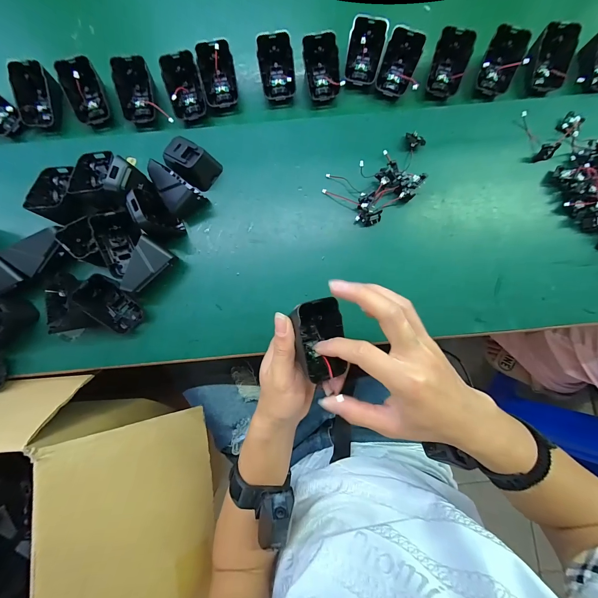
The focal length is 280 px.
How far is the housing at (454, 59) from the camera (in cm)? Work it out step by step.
Endpoints: (459, 28), (439, 100)
True span ≈ 9.7 cm
Apparent span = √((459 − 439)² + (100 − 28)²) = 75 px
Distance = focal length × true span ÷ apparent span = 280 × 9.7 ÷ 75 = 36.2 cm
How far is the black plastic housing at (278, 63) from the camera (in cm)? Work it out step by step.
Endpoints: (270, 33), (281, 105)
True span ≈ 9.5 cm
Apparent span = √((281 − 270)² + (105 − 33)²) = 73 px
Distance = focal length × true span ÷ apparent span = 280 × 9.5 ÷ 73 = 36.4 cm
